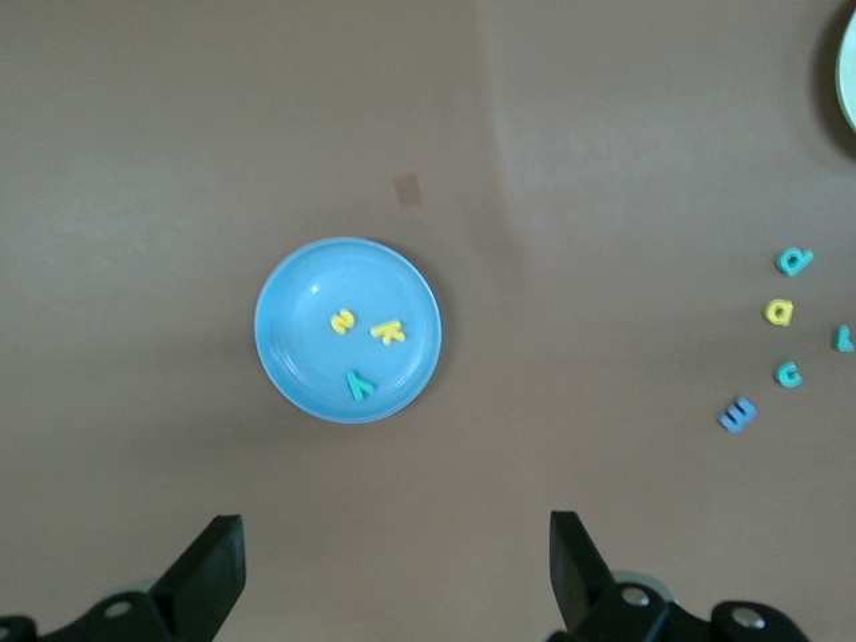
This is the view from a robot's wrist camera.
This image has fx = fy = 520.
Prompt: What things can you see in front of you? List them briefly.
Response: Blue plate, small colorful letters, part of a pale green round object, black gripper parts

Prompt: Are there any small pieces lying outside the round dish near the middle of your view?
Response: Yes, several small pieces lie on the surface to the right of it.

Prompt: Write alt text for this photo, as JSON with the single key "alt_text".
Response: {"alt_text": "Overhead view of a round blue plate and small colorful letter-shaped pieces on a brownish-gray surface, with black gripper parts at the bottom edge."}

Prompt: Determine whether the object at x=289, y=360 is narrower than 30 cm.
Response: yep

Prompt: How much distance separates the camera from the object at x=289, y=360 (cm)?
Response: 56.9

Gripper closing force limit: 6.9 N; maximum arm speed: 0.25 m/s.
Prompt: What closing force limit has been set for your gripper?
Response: 6.9 N

